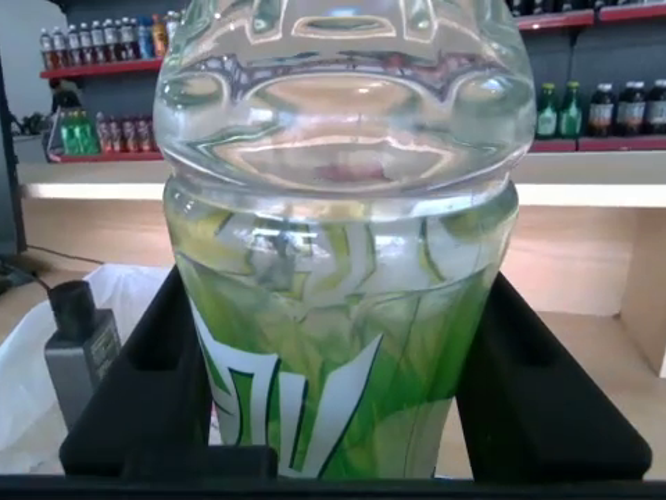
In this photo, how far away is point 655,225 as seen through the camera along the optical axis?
44.9 centimetres

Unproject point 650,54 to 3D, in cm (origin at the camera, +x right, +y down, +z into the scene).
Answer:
(109.0, -67.6, 166.1)

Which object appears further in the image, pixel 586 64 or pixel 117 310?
pixel 586 64

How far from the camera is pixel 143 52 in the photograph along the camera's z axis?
6.174 feet

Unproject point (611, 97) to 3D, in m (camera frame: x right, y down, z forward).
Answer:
(0.937, -0.516, 1.615)

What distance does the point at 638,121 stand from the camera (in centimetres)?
158.0

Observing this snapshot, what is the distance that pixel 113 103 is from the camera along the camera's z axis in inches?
80.19

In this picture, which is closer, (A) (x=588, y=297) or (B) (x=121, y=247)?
(A) (x=588, y=297)

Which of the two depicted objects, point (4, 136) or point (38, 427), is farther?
point (4, 136)

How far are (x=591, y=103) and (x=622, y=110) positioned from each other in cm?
9.5

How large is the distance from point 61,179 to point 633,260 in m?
0.648

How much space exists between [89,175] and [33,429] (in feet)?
1.072

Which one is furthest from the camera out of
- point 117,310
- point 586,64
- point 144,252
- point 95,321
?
point 586,64

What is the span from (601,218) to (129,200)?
22.29 inches

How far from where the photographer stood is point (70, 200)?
2.087 ft

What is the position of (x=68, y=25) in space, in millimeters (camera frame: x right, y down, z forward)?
(-1192, -1012, 1939)

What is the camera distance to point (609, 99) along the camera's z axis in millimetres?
1614

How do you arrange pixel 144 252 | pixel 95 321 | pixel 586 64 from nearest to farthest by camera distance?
pixel 95 321
pixel 144 252
pixel 586 64

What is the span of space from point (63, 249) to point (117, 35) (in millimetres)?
1579

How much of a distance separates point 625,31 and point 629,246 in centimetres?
157.5

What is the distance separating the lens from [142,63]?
1851mm

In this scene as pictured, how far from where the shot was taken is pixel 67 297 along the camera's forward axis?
12.09 inches

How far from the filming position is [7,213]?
1.609ft
